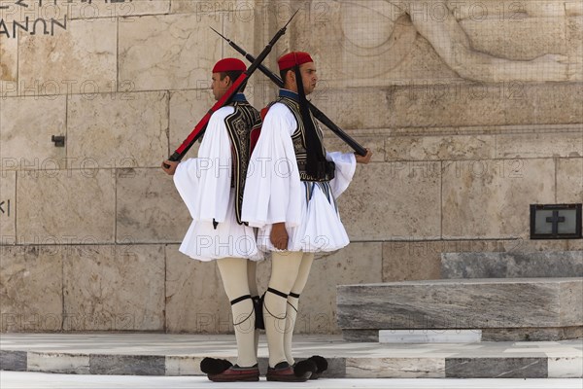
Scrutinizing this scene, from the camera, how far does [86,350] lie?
14.9 metres

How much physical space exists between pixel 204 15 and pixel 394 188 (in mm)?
2175

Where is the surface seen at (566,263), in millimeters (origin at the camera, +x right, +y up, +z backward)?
(2145, -533, -17655)

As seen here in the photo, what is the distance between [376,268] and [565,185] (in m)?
1.66

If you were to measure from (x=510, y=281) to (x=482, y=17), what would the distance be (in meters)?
3.55

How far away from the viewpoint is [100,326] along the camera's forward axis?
62.1 ft

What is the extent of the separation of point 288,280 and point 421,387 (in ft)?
3.80

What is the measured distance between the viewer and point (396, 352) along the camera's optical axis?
1382 cm

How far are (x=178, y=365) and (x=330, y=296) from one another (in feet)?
15.2

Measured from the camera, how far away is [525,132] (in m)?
18.3

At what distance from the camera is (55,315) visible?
19.1 meters

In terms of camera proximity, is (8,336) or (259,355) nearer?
(259,355)

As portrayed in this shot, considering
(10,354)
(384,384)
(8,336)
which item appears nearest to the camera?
(384,384)

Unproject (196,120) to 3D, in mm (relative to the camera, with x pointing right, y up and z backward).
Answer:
(-785, 616, -18790)

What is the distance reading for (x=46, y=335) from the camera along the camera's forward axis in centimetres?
1861

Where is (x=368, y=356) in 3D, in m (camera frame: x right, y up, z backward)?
(0.45, -0.95, -13.34)

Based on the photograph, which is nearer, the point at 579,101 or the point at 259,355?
the point at 259,355

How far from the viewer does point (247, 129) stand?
13088 millimetres

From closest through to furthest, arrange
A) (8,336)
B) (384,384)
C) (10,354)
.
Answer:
(384,384) < (10,354) < (8,336)

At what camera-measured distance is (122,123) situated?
62.7 feet

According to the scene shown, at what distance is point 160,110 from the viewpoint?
1896cm

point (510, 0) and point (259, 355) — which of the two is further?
point (510, 0)

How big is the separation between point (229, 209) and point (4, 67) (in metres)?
7.25
